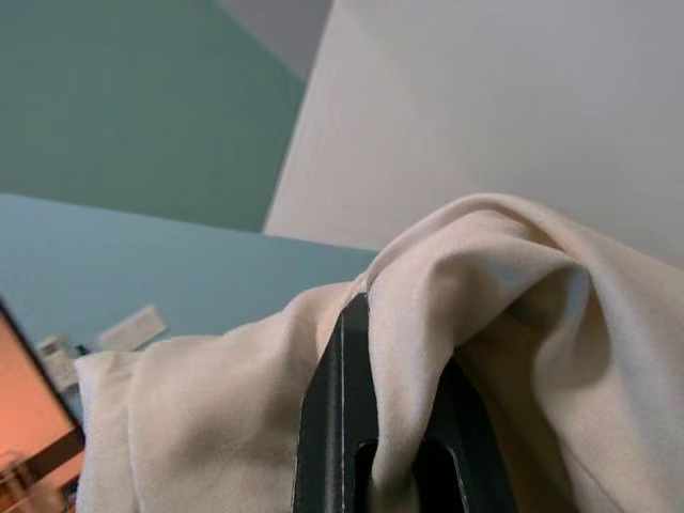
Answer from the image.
What's the z-distance of the spot at [577, 327] from the camera in millimetres? Leave out the unit.
74
Estimate the camera's range to the spot at [569, 493]. Report lengths in millimetres. Leave out the unit.
75
How distant is the spot at [266, 325] from the spot at [577, 327] in millimetres? Leave out the unit.
70
I need to know: is the spot at [375, 269] nearer the camera than the spot at [653, 395] is?
no
Need depth of the spot at [416, 328] from the camera. Report lengths in millimetres. Leave out the unit.
63
